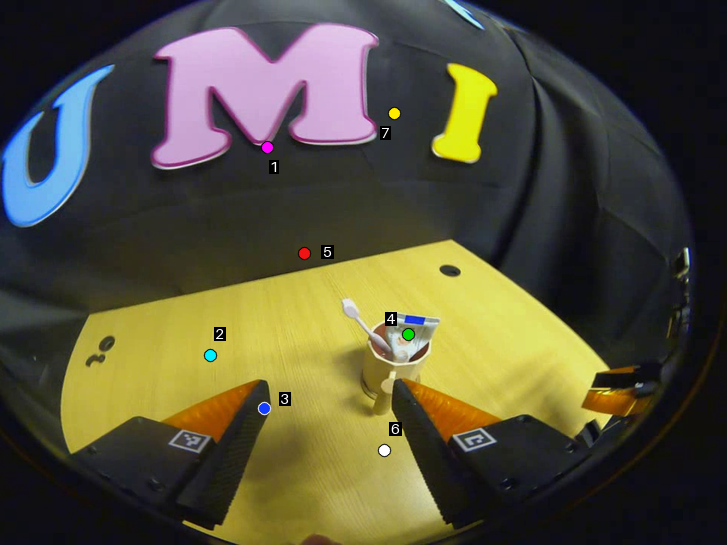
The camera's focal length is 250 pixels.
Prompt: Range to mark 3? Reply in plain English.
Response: From the look of it, mark 3 is 11.5 cm from the camera.

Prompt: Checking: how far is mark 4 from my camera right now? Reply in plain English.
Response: From where the picture was taken, mark 4 is about 23.7 cm away.

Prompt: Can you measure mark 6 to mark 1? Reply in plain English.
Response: The vector from mark 6 to mark 1 has a length of 51.6 cm.

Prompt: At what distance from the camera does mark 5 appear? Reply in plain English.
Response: Mark 5 has a depth from the camera of 51.1 cm.

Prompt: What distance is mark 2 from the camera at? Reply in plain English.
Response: The picture puts mark 2 at a depth of 33.9 cm.

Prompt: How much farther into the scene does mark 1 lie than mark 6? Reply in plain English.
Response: Depth-wise, mark 1 exceeds mark 6 by 6.6 cm.

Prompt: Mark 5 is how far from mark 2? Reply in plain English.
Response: The estimated distance from mark 5 to mark 2 is 30.6 cm.

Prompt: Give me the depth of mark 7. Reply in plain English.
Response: Along the camera's viewing axis, mark 7 is 33.7 cm out.

